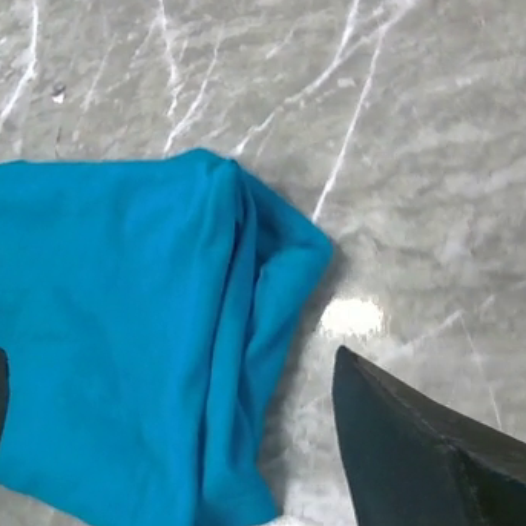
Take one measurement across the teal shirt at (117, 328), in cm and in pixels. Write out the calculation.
Actual size ≈ 19.9 cm
Edge pixels: (76, 515), (155, 160)
Size in pixels = √((155 − 76)² + (515 − 160)²) = 364 px
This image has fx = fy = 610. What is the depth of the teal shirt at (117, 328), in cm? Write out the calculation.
Depth = focal length × actual size ÷ size in pixels = 610 × 19.9 ÷ 364 = 33.3 cm
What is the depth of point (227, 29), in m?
0.359
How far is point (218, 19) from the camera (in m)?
0.364
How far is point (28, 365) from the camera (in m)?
0.361
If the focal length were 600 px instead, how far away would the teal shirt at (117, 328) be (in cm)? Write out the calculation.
Depth = focal length × actual size ÷ size in pixels = 600 × 19.9 ÷ 364 = 32.8 cm
